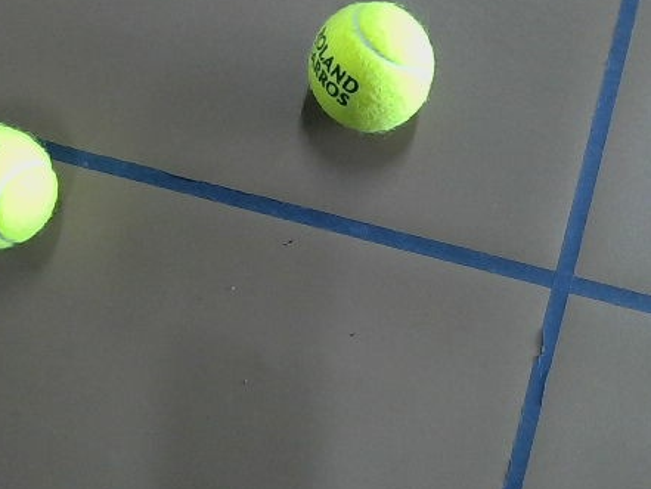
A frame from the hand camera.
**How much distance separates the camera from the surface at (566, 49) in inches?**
15.6

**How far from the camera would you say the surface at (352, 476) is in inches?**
15.5

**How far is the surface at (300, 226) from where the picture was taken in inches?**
15.8

